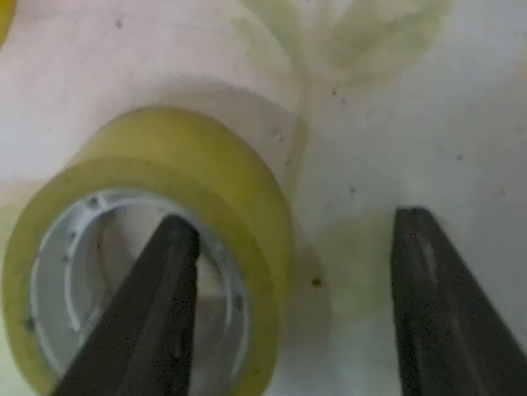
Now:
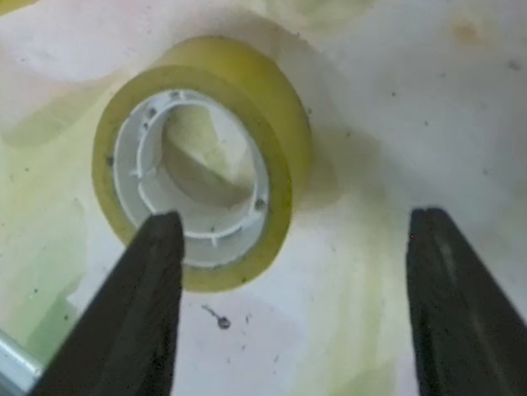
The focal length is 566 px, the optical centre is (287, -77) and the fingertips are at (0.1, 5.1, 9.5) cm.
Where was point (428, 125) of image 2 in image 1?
[504, 192]
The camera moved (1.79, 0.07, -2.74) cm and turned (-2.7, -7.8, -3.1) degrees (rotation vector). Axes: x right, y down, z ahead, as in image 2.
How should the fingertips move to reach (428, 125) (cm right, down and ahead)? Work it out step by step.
Same point in image 1: (504, 192)
Lens distortion: small
Without the rotation = (504, 192) rotated by (2.7, 7.8, 3.1) degrees = (576, 189)
Disparity in x = 576 - 428 = 148 px
Pixels from centre = 576 - 287 = 289 px
Depth = (focal length × move right - pixels from centre × move ahead) / disparity = (566 × 1.79 - 289 × (-2.74)) / 148 = (1013.14 - (-791.86)) / 148 = 1805 / 148 = 12.2 cm
Right of the camera ≈ 3.0 cm
Down from the camera ≈ 4.1 cm
From the fingertips = (right, down, depth) - fingertips = (3.0, 4.1, 12.2) - (0.1, 5.1, 9.5) = (2.9, -1.0, 2.7) cm
Would closing now pinch that exact spot? no
